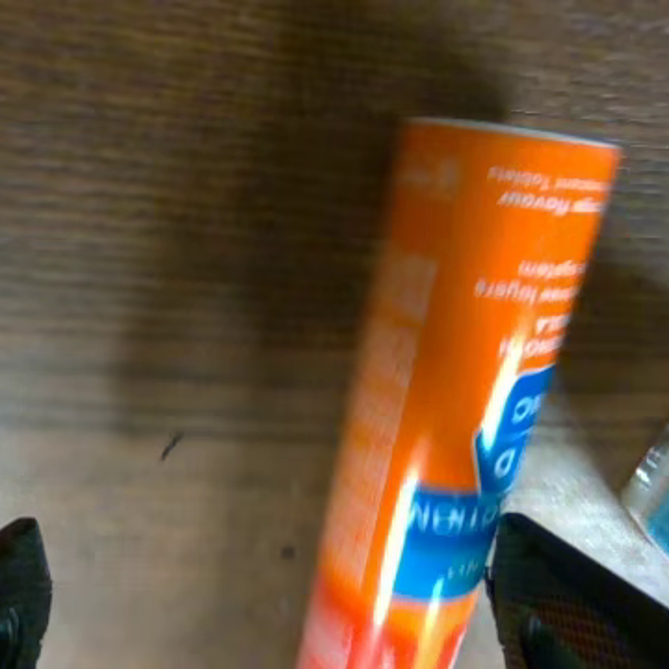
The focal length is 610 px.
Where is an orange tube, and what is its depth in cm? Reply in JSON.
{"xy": [502, 186], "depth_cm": 7.5}
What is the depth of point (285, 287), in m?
0.11
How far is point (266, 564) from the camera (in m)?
0.13
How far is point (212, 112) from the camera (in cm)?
9.4
